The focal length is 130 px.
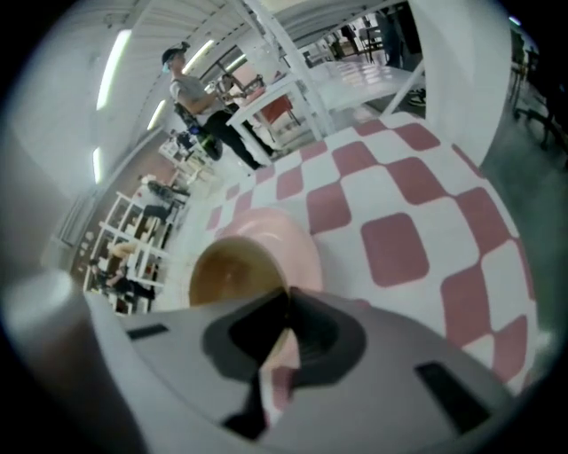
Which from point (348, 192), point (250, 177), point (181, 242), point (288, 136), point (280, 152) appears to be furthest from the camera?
point (181, 242)

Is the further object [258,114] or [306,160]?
[258,114]

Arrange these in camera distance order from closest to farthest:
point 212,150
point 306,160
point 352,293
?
1. point 352,293
2. point 306,160
3. point 212,150

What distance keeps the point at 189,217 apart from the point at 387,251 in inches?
139.81

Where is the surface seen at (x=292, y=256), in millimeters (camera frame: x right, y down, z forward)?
(6, 48, 183)

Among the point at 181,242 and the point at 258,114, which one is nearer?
the point at 258,114

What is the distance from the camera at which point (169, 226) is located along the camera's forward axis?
3.240 metres

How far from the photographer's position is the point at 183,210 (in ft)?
10.969

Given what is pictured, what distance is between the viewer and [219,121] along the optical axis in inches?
37.89

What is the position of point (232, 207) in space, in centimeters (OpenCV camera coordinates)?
(-15.2, -4.1, 35.0)

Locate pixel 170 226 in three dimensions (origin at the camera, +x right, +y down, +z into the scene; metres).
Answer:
(-3.559, 0.116, 3.271)

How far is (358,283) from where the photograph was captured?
134 mm

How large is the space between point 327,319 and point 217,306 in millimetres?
61

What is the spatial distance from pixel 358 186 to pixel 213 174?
3.761m

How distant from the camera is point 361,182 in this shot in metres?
0.186

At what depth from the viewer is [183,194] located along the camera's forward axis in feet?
11.336

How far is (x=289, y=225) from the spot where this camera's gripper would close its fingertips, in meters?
0.094

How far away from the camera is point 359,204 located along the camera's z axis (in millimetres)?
174

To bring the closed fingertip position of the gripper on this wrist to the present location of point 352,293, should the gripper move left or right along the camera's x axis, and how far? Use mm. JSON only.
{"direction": "right", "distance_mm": 80}

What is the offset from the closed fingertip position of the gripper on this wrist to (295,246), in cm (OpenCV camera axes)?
(1.7, -2.0, 7.7)

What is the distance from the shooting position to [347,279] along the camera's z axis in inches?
5.59

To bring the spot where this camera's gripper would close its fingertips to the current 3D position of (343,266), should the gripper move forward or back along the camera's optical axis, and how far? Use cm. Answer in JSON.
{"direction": "forward", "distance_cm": 4.5}

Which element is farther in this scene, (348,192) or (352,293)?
(348,192)

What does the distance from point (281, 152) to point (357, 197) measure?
164.9cm

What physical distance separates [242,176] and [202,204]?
127.3 cm

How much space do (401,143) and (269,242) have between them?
29.3 cm

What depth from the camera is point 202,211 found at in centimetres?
235.1
